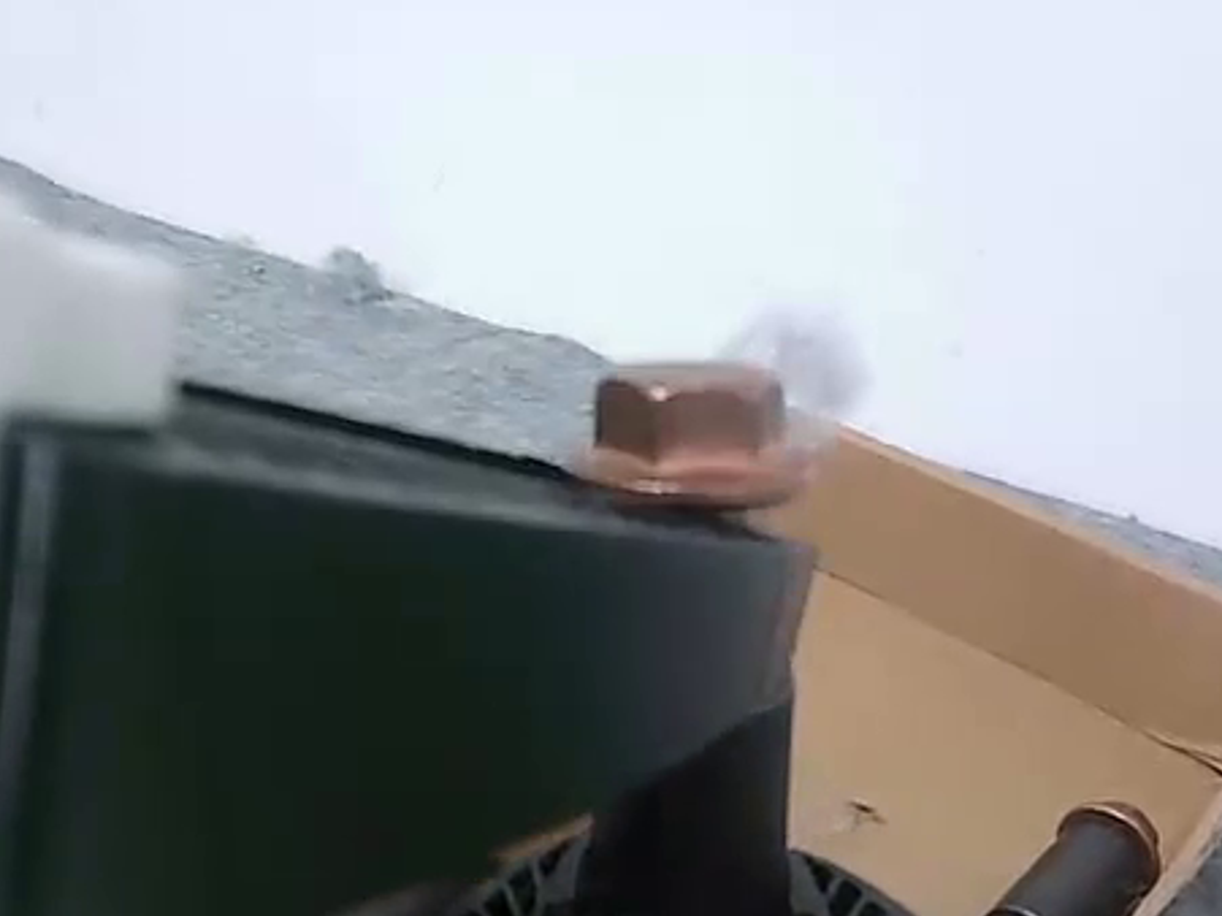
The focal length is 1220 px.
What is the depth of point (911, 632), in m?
0.331
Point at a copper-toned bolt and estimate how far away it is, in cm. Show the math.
Position in the image: (689, 434)
Endpoints: (594, 436), (787, 436)
Size in pixels = 787 - 594 = 193 px
Physical size ~ 1.7 cm
Depth = focal length * physical size / size in pixels = 1220 * 1.7 / 193 = 10.7 cm
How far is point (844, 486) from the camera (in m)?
0.334
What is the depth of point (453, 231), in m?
0.482
